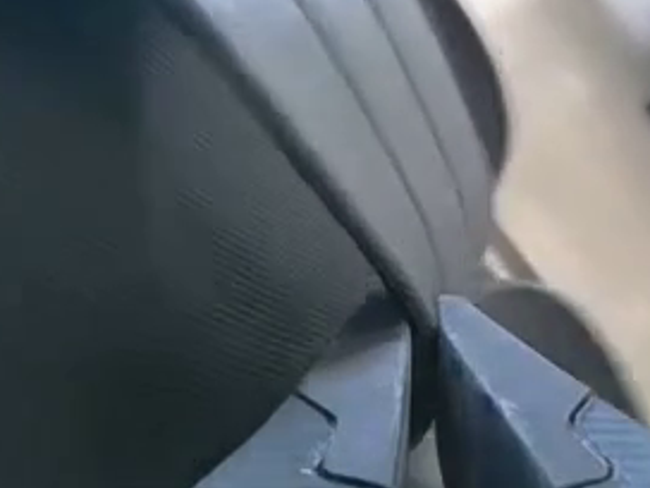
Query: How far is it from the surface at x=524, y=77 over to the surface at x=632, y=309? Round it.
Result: 74 cm.
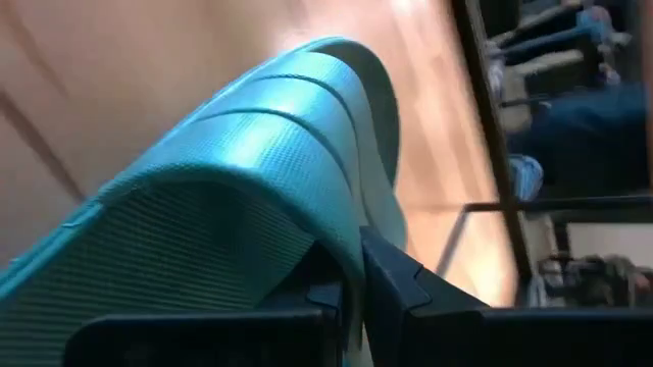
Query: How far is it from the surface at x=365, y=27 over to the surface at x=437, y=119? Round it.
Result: 12 cm.
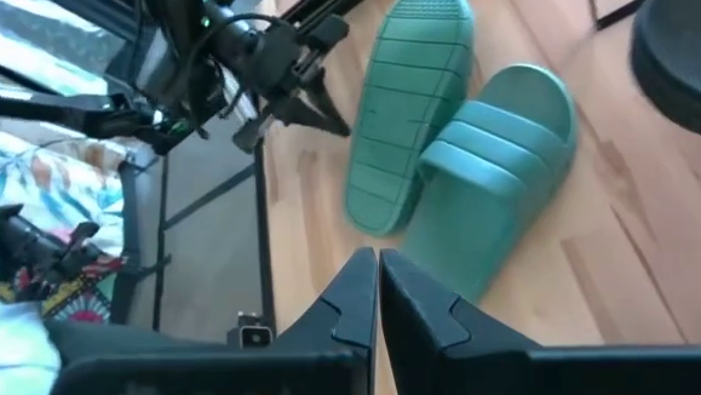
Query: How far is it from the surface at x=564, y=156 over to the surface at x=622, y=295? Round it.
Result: 11 cm.
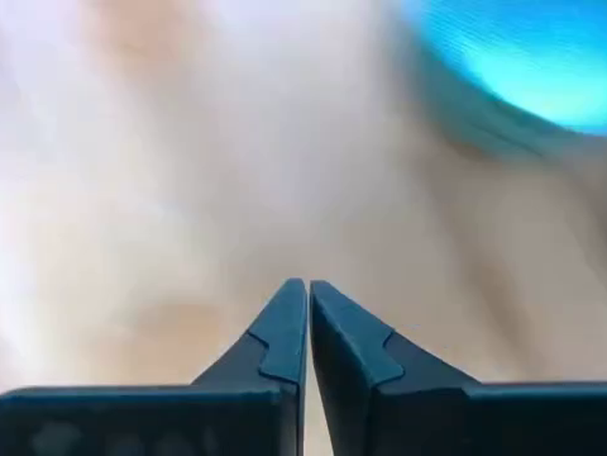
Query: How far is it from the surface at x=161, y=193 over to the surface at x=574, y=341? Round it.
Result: 15 cm.
